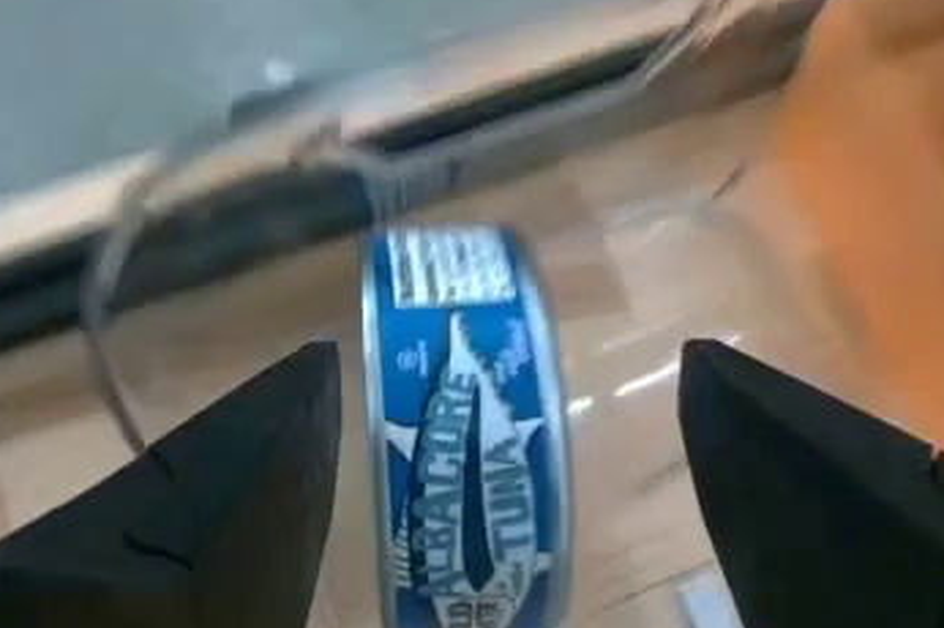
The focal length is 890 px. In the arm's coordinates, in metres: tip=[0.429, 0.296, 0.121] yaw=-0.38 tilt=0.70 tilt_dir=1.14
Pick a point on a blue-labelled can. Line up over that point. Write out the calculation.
Blue-labelled can: pixel (467, 430)
Spot straight below the gripper: (490, 411)
Gap right in the image ≈ -0.004 m
Gap up in the image ≈ -0.003 m
Image right, in the arm's axes = (cos(yaw), sin(yaw)) = (cos(-0.38), sin(-0.38)) = (0.929, -0.371)
Image up, in the arm's axes = (-sin(yaw), cos(yaw)) = (0.371, 0.929)
Move = gap right × image right + gap up × image up = -0.004 × (0.929, -0.371) + (-0.003) × (0.371, 0.929) = (-0.005, -0.001) m
Goal = tip + move = (0.429, 0.296) + (-0.005, -0.001) = (0.424, 0.295) m
Length of the move = √((-0.005)² + (-0.001)²) = 0.005 m
Lined up to begin with (within 0.02 m)? 0.005 < 0.02, so yes
